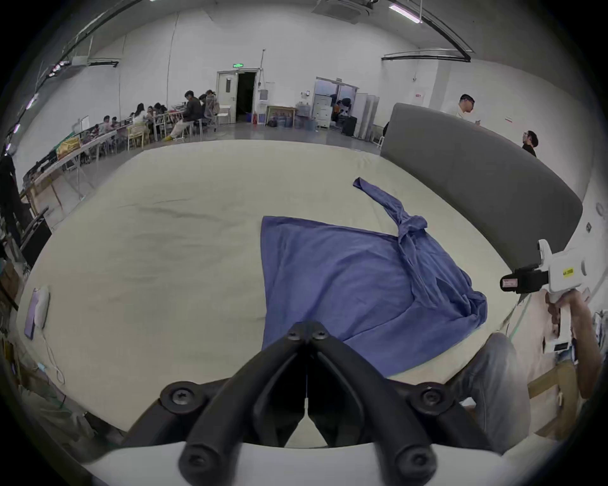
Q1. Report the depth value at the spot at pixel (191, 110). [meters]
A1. 2.904 meters.

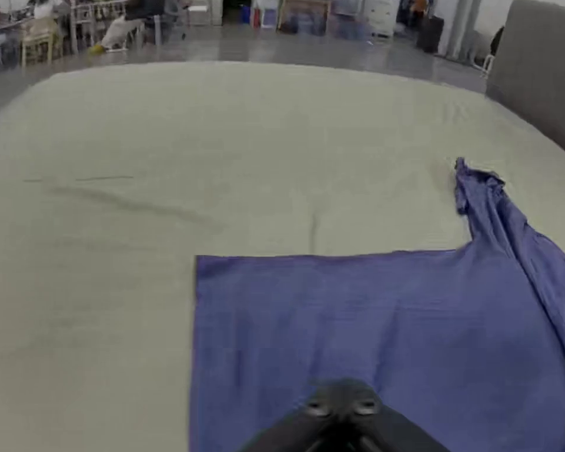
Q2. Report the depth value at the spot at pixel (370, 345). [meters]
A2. 0.314 meters.

